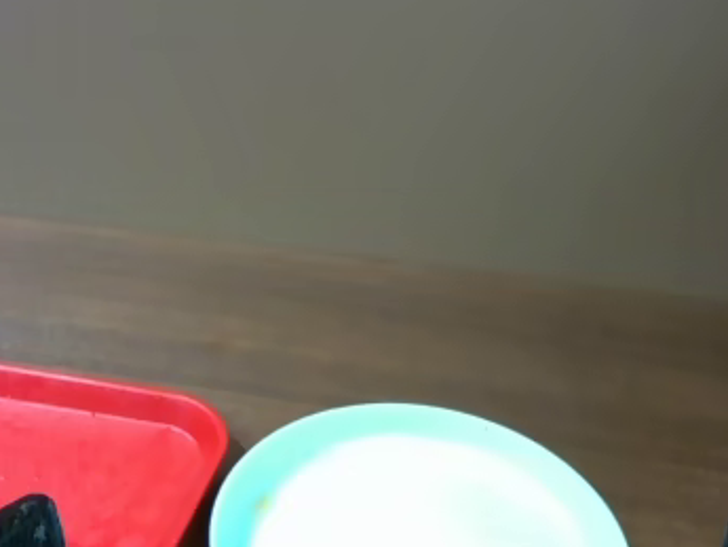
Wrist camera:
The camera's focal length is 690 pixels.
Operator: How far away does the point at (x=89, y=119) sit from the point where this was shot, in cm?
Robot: approximately 60.3 cm
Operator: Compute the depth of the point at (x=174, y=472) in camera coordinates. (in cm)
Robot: approximately 35.8 cm
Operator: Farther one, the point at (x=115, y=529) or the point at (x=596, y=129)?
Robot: the point at (x=596, y=129)
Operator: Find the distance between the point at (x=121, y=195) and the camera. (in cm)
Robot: approximately 63.1 cm
